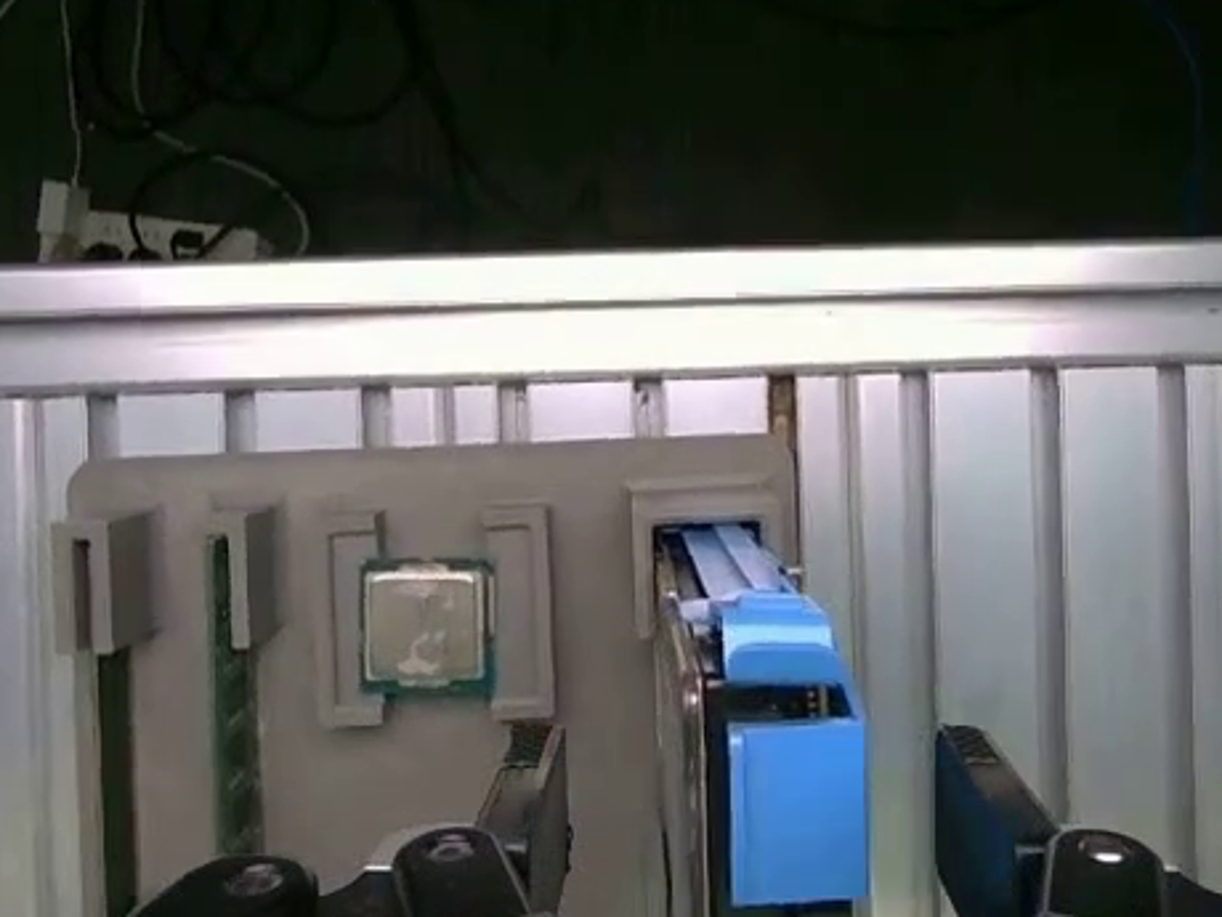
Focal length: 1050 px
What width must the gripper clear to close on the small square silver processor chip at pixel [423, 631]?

3.6 cm

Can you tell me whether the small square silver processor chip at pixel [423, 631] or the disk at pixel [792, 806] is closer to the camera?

The disk

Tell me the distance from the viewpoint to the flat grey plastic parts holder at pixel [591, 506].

30.1 cm

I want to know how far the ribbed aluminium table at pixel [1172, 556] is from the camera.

31.9 cm

